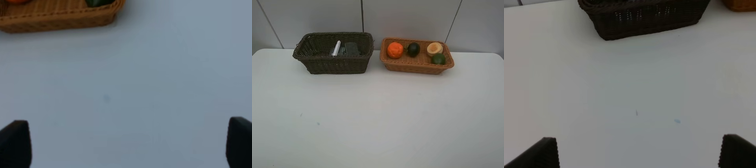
Sideways adjustment for the tan basket located at 47,18?
[A] 130 mm left
[B] 130 mm right
A
What is the distance between the camera and the tan basket located at 47,18?
[A] 456 mm
[B] 719 mm
A
